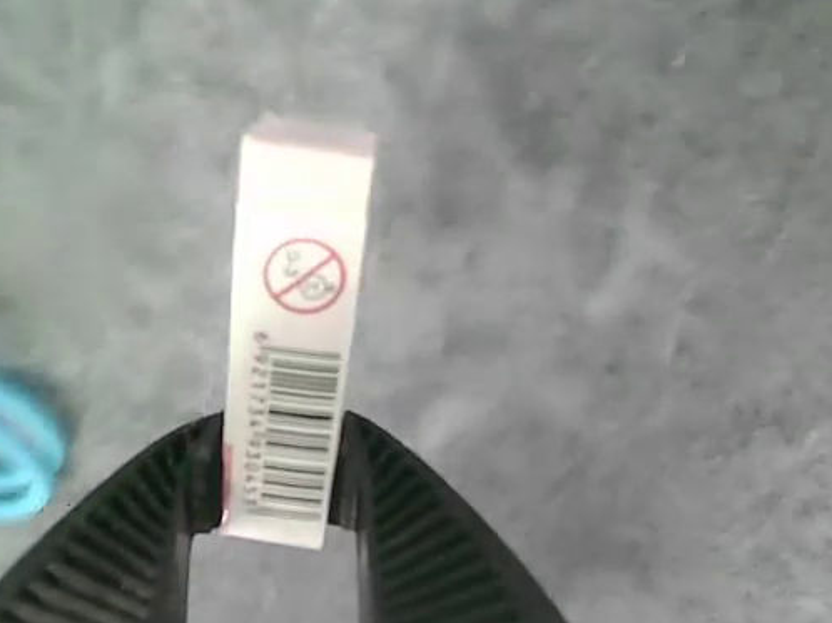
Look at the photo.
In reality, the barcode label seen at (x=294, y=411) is 1.2 cm wide.
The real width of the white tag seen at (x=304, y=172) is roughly 1.7 cm.
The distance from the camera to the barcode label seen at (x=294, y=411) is 11.2 cm.
